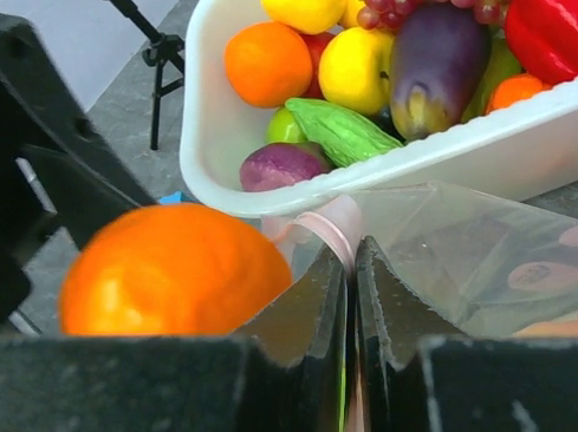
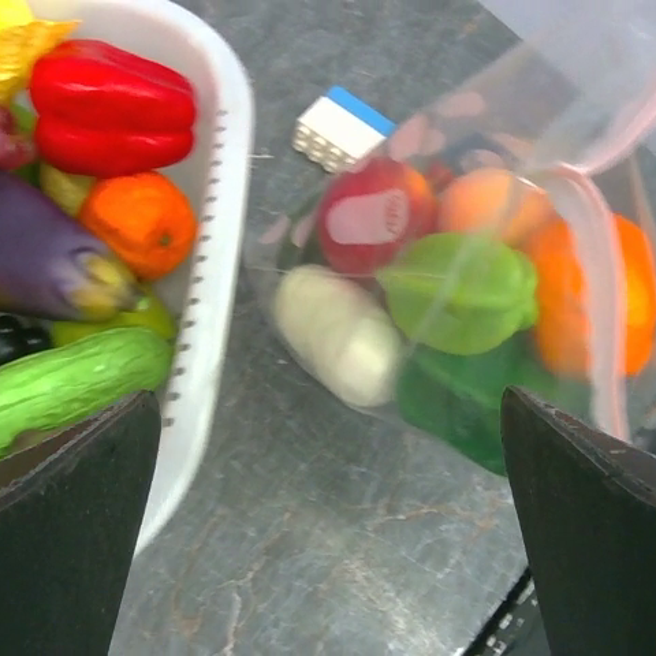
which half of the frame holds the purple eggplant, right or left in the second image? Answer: left
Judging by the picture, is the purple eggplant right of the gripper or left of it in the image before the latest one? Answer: right
